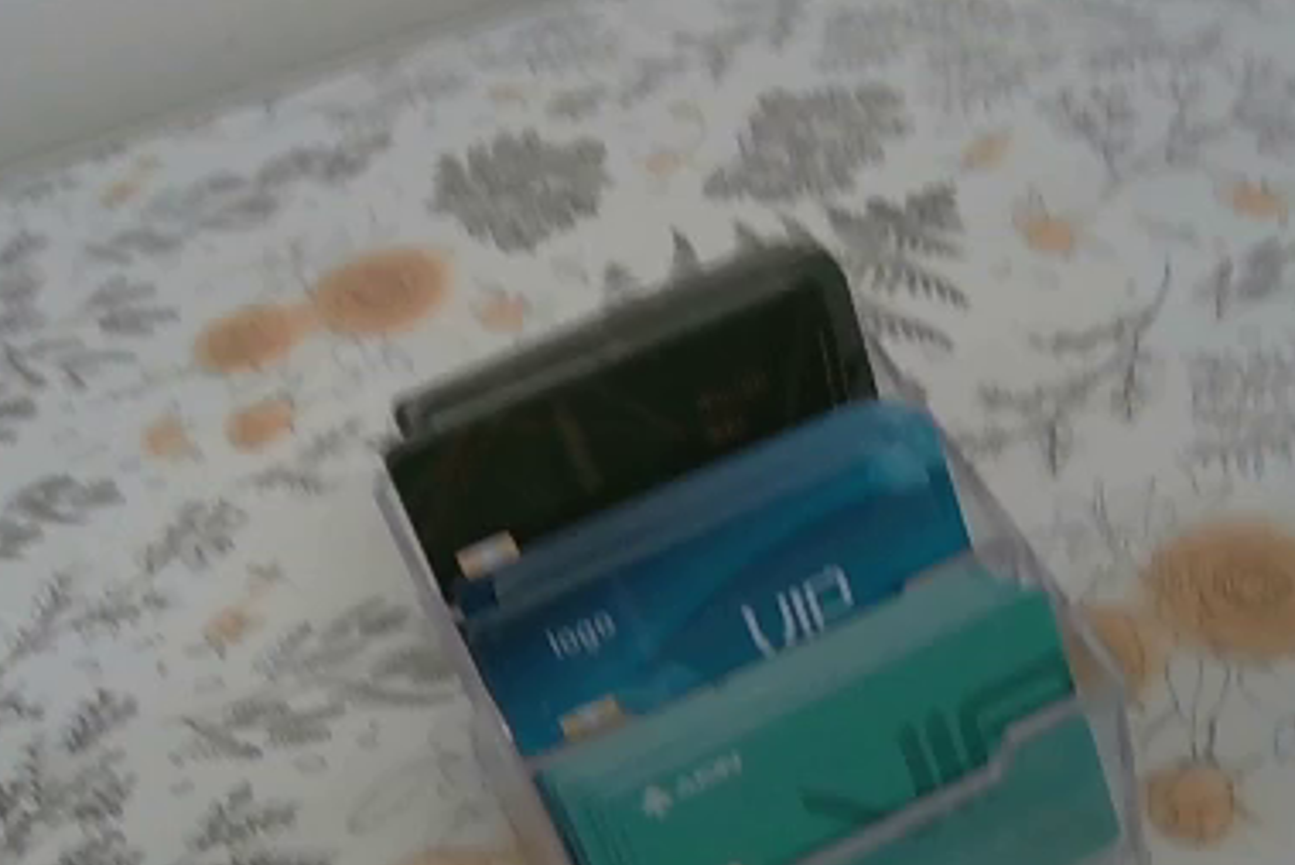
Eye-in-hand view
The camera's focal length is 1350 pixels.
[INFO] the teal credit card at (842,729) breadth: 1.3 in.
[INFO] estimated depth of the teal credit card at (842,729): 9.2 in.
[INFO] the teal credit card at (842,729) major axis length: 3.7 in.
